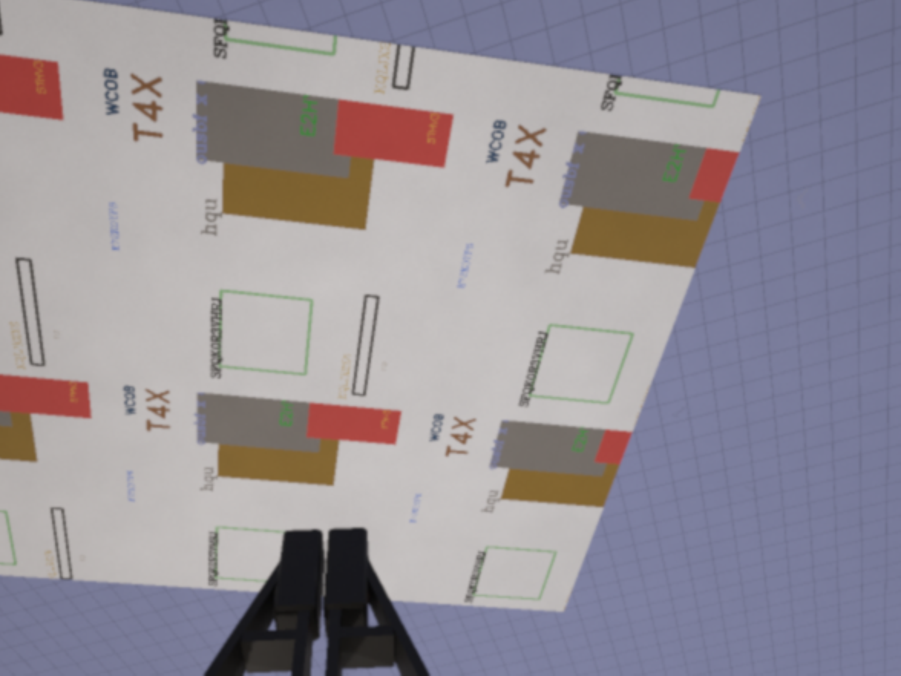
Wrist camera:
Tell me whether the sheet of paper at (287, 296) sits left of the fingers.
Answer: Yep.
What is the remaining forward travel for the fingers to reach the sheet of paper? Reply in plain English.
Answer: The sheet of paper is 4.6 inches ahead.
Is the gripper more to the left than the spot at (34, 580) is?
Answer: Nope.
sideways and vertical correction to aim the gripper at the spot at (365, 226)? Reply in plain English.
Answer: The offset is 0.2 inches to the right and 0.0 inches up.
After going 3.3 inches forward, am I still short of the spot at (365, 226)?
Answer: Yep.
